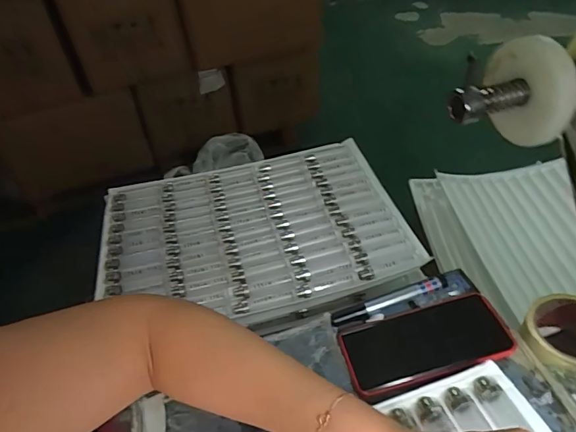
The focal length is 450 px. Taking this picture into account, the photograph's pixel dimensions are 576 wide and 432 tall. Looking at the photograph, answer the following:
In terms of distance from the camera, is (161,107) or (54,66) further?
(161,107)

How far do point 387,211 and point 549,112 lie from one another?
1.258 feet

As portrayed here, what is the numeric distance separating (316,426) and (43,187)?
1694mm

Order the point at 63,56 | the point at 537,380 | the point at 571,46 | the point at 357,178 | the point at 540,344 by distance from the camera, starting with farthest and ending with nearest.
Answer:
the point at 63,56
the point at 357,178
the point at 540,344
the point at 537,380
the point at 571,46

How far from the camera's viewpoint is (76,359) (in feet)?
0.898

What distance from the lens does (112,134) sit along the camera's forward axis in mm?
1631

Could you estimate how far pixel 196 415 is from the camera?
0.438 meters

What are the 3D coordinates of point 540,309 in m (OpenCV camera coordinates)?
(0.281, 0.105, 0.501)

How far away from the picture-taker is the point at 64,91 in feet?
4.894

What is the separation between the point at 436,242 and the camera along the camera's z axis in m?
1.054

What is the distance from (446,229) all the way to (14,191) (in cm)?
150.2

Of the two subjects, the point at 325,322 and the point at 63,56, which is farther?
the point at 63,56

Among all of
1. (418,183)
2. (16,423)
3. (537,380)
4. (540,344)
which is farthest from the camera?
(418,183)

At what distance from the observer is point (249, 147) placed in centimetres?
126.8

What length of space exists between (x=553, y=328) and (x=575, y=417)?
0.545 feet

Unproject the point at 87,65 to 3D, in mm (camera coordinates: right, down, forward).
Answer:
(-665, -498, 1487)

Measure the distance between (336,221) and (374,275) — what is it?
126 mm

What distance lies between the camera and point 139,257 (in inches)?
26.76

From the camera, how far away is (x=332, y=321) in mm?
493

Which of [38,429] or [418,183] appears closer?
[38,429]

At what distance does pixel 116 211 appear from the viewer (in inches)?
30.04

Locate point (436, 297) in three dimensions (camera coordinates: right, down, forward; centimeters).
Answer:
(16.4, 9.1, 49.8)

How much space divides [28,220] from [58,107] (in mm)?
489
